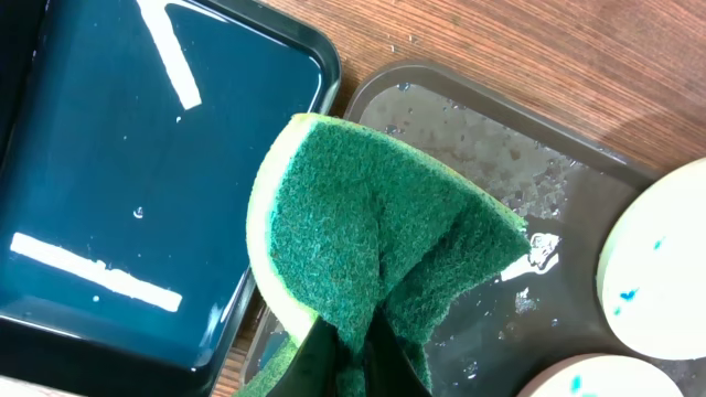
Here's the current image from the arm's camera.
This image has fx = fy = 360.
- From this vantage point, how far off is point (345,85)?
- Somewhere near 246 mm.
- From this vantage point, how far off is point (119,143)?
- Somewhere near 234 mm.
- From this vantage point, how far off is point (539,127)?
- Somewhere near 256 mm.
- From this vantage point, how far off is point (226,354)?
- Somewhere near 260 mm.
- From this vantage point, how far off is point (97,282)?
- Somewhere near 252 mm.
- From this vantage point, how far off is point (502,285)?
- Somewhere near 291 mm.
